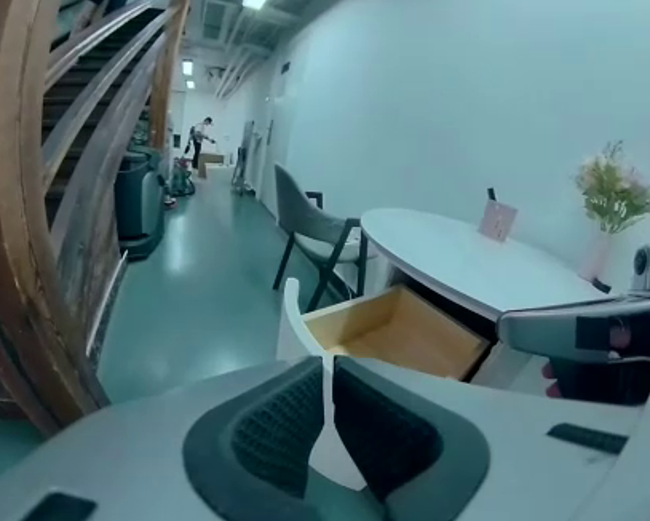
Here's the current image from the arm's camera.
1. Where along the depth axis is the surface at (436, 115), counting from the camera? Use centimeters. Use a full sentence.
The distance between the lens and the surface at (436, 115) is 89.9 centimeters.
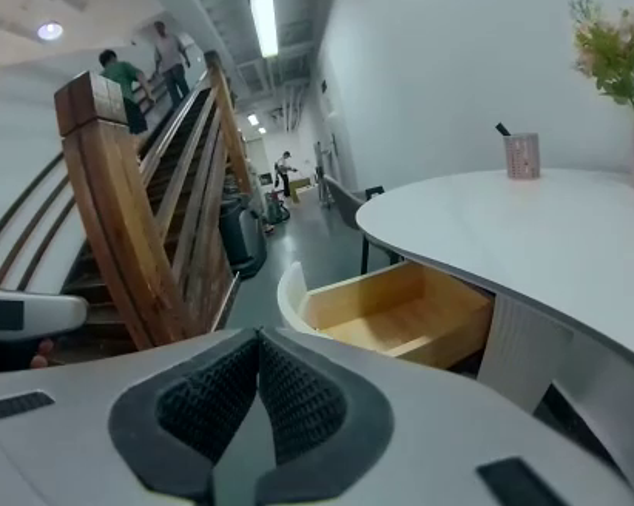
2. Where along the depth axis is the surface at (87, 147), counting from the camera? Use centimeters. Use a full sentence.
The distance between the lens and the surface at (87, 147) is 38.8 centimeters.
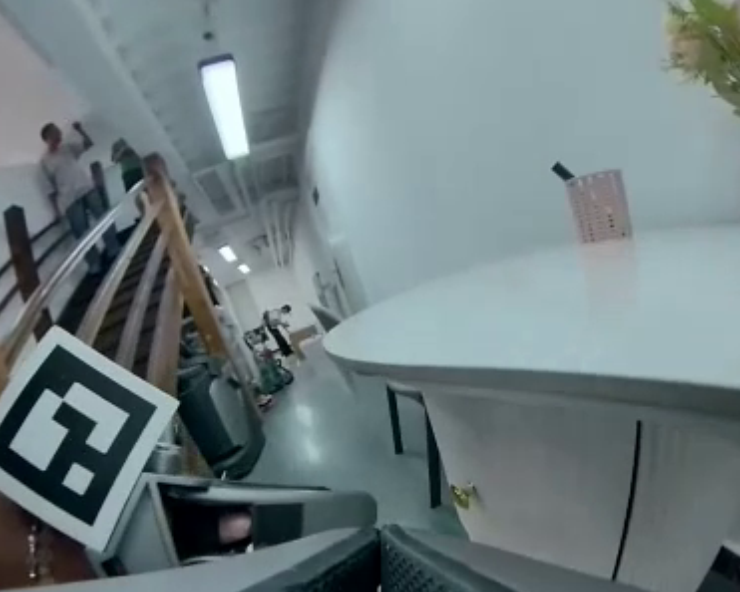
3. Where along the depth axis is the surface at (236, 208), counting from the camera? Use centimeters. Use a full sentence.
The distance between the lens and the surface at (236, 208) is 409.9 centimeters.
